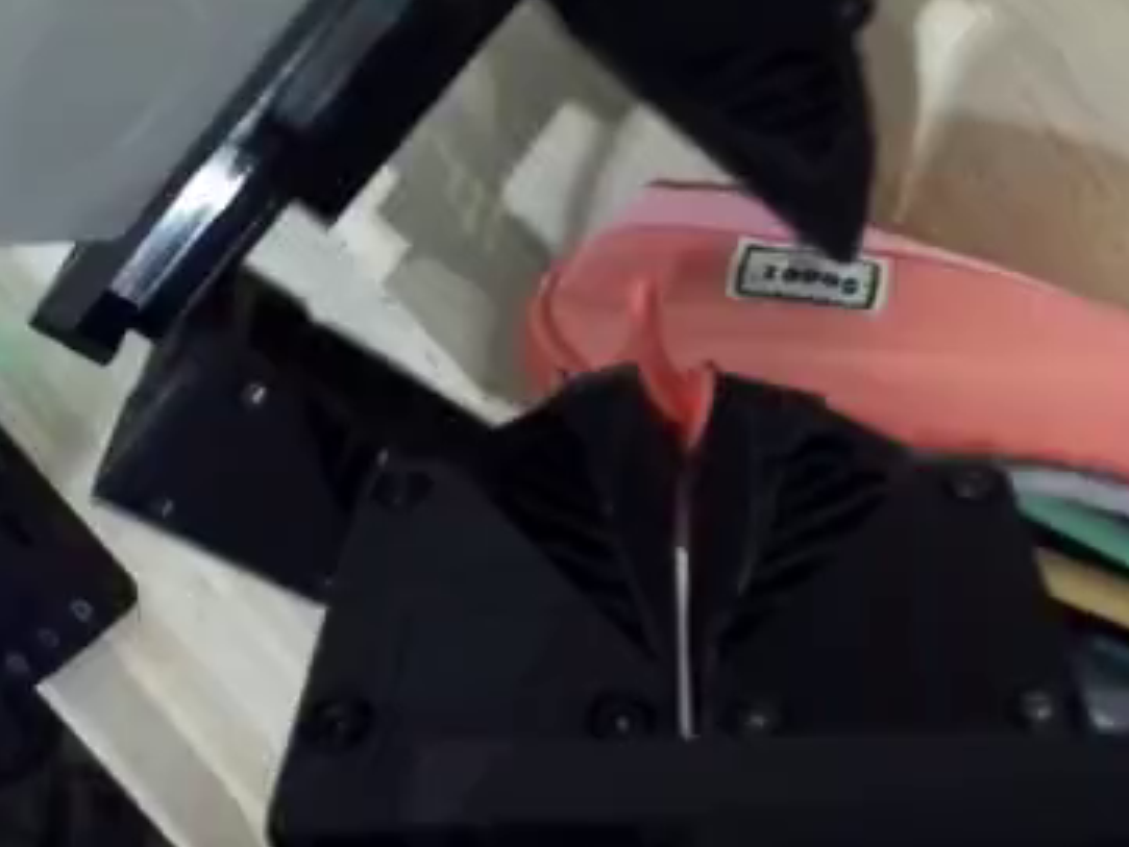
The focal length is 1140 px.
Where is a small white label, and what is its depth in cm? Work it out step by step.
Pixel: (783, 273)
Endpoints: (733, 267), (886, 283)
Size in the image = √((886 − 733)² + (283 − 267)²) = 154 px
True size ≈ 3.6 cm
Depth = focal length × true size / size in the image = 1140 × 3.6 / 154 = 26.6 cm
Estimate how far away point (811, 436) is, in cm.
14.9
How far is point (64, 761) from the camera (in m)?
1.530
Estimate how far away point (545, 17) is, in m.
0.307
